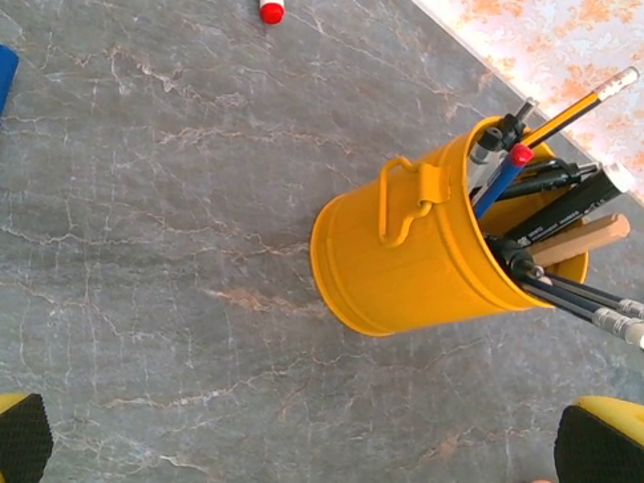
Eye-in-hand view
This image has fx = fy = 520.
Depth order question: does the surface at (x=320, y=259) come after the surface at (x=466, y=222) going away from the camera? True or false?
True
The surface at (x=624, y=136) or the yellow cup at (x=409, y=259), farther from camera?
The surface at (x=624, y=136)
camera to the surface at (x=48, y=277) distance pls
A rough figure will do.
22 cm
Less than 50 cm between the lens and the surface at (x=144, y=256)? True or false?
True
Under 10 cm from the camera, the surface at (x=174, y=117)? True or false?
False
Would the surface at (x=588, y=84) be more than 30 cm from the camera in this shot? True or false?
True
